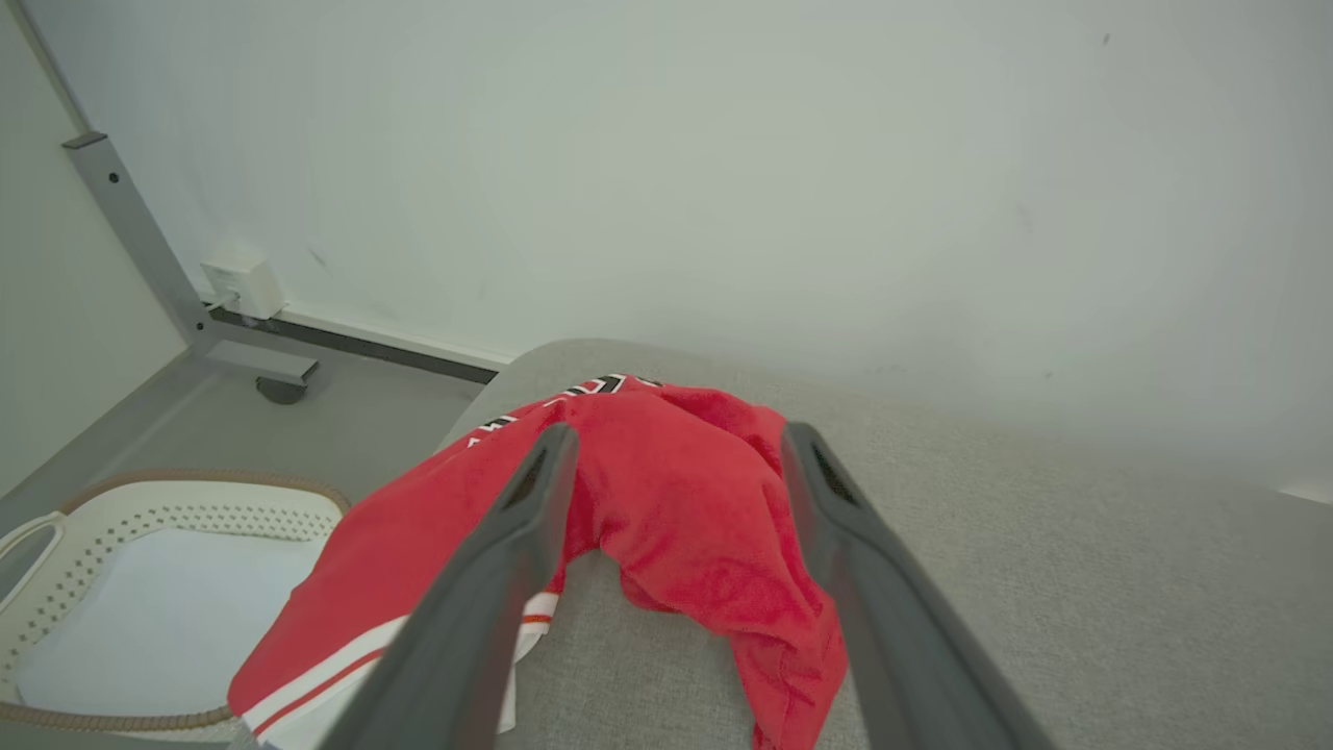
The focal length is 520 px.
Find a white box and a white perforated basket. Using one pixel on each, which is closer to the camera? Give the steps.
White box: at (242, 286), depth ≈ 74.7 cm
White perforated basket: at (157, 516), depth ≈ 51.6 cm
Comparison: 51.6 < 74.7
Closer: white perforated basket
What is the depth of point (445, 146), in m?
0.586
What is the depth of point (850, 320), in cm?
62.2
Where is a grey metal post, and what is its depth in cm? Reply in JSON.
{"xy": [136, 240], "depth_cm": 60.0}
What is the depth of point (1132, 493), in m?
0.341
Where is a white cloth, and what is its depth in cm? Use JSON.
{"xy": [136, 615], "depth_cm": 47.8}
